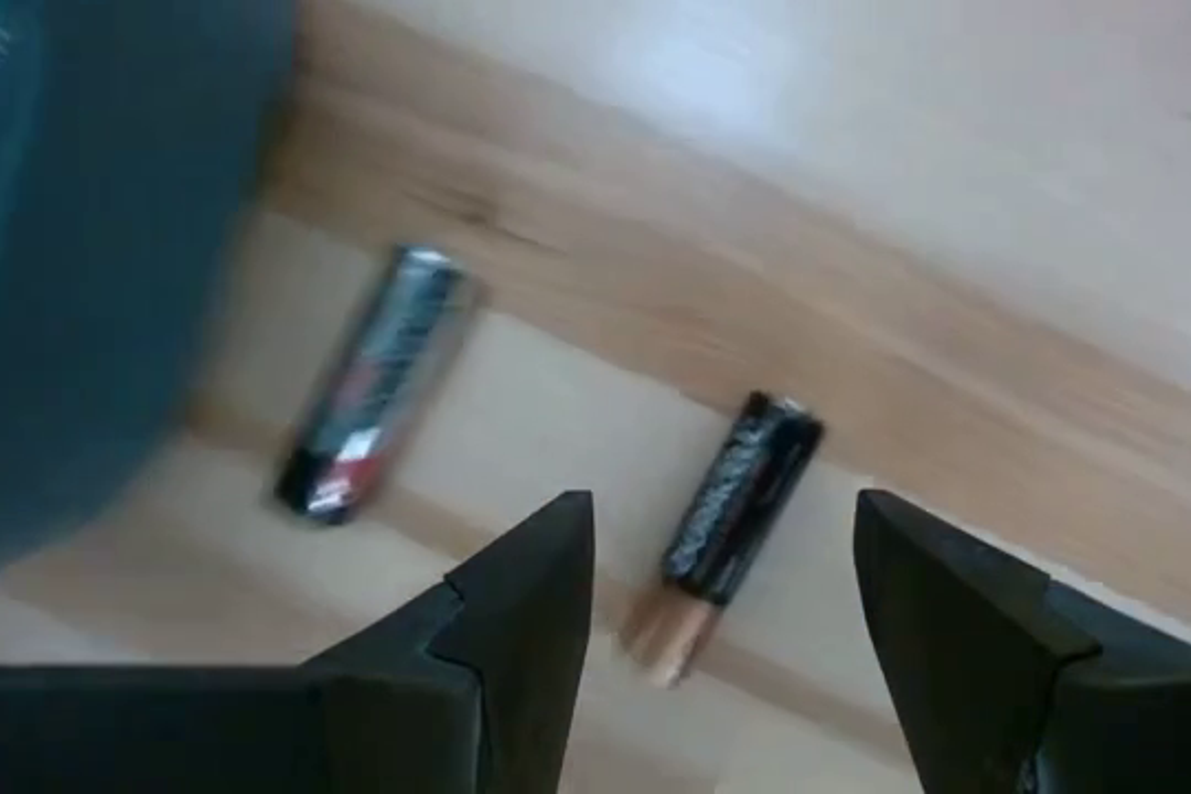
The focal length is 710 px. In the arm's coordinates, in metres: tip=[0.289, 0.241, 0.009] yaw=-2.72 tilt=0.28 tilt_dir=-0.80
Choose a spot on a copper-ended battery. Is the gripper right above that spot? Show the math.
Copper-ended battery: at (726, 530)
Where the gripper would land: (724, 515)
Gap right in the image ≈ 0.001 m
Gap up in the image ≈ -0.003 m
Image right, in the arm's axes = (cos(yaw), sin(yaw)) = (cos(-2.72), sin(-2.72)) = (-0.912, -0.409)
Image up, in the arm's axes = (-sin(yaw), cos(yaw)) = (0.409, -0.912)
Move = gap right × image right + gap up × image up = 0.001 × (-0.912, -0.409) + (-0.003) × (0.409, -0.912) = (-0.002, 0.002) m
Target = tip + move = (0.289, 0.241) + (-0.002, 0.002) = (0.287, 0.243) m
Length of the move = √((-0.002)² + 0.002²) = 0.003 m
Lined up (within 0.02 m)? 0.003 < 0.02, so yes
